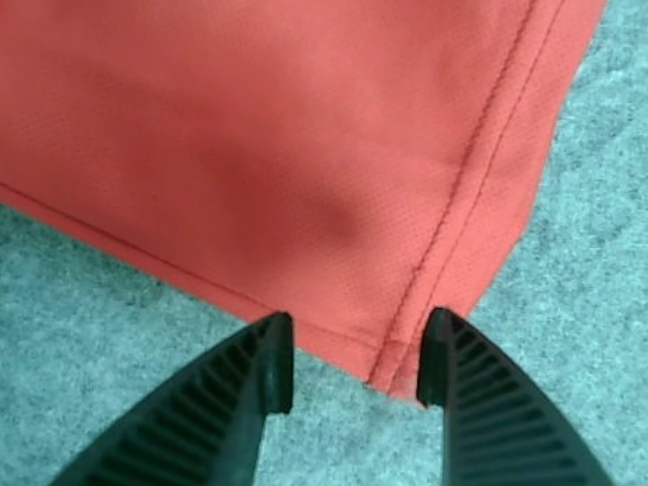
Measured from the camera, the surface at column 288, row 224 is 16.7 cm away.
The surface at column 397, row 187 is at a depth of 16.3 cm.
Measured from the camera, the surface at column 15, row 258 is 17.7 cm away.
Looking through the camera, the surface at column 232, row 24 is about 16.4 cm away.
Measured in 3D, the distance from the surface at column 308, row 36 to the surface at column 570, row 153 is 8.3 cm.
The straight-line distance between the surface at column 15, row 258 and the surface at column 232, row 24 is 8.7 cm.
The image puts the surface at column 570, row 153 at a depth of 17.9 cm.
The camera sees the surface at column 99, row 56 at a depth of 16.6 cm.
